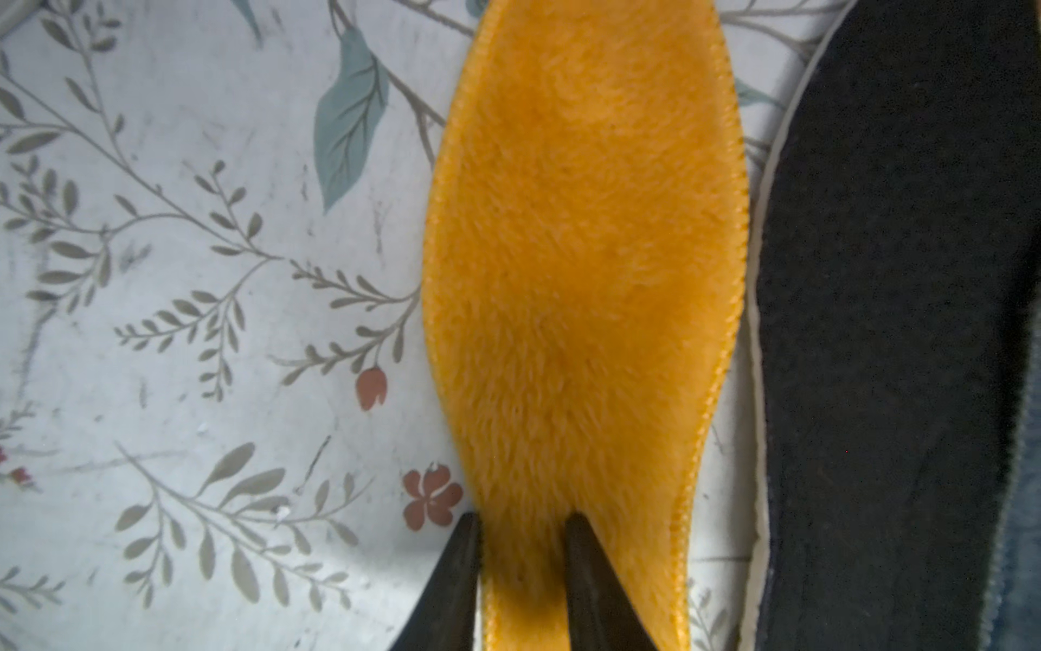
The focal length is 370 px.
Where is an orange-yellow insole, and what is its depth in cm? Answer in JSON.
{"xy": [583, 256], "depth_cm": 9.1}
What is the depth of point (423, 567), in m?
0.10
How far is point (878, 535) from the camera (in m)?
0.10
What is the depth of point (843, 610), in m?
0.10
